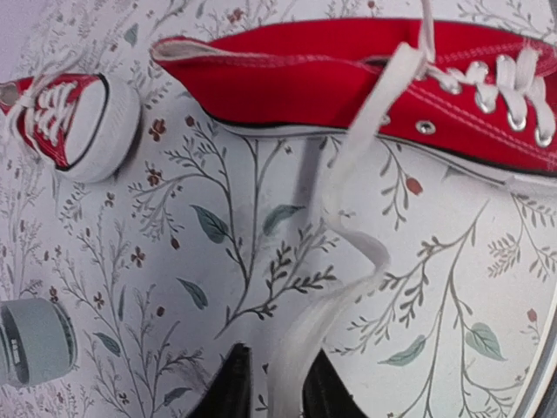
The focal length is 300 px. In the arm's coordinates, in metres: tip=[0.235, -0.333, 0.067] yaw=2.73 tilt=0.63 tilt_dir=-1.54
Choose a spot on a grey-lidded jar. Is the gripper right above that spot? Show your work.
Grey-lidded jar: at (37, 337)
Where the gripper would land: (312, 312)
Gap right in the picture: about -0.215 m
Gap up in the picture: about -0.047 m
Picture right, in the arm's axes = (cos(yaw), sin(yaw)) = (cos(2.73), sin(2.73)) = (-0.916, 0.400)
Picture up, in the arm's axes = (-sin(yaw), cos(yaw)) = (-0.400, -0.916)
Move = gap right * picture right + gap up * picture up = -0.215 * (-0.916, 0.400) + (-0.047) * (-0.400, -0.916) = (0.216, -0.043) m
Target = tip + move = (0.235, -0.333) + (0.216, -0.043) = (0.451, -0.376) m
Distance to move = sqrt(0.216^2 + (-0.043)^2) = 0.220 m
Lined up (within 0.02 m)? 0.220 >= 0.02, so no
